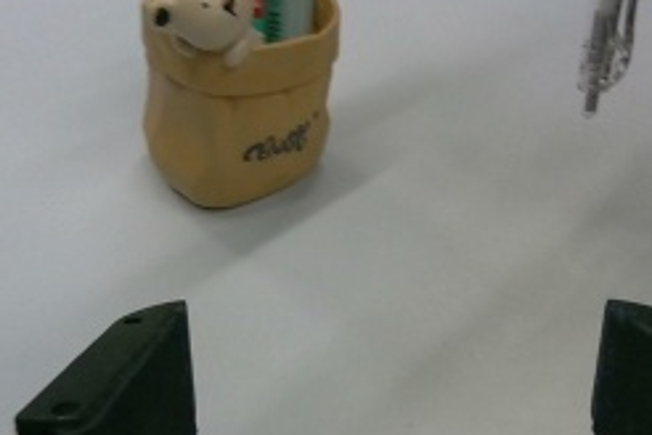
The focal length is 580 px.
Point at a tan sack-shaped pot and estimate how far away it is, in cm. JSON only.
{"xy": [234, 120], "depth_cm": 22.2}
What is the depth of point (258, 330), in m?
0.226
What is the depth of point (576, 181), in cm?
31.1
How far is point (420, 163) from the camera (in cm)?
30.1
